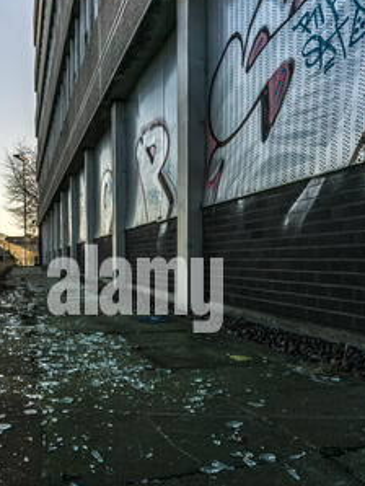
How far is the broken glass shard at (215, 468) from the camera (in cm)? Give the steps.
Edges: (203, 472), (233, 465)
Physical size ~ 11.2 cm
Size in the image = sqrt((233 - 203)**2 + (472 - 465)**2) = 31 px
Focal length ~ 430 px
Distance = focal length * physical size / size in the image = 430 * 11.2 / 31 = 155.4 cm
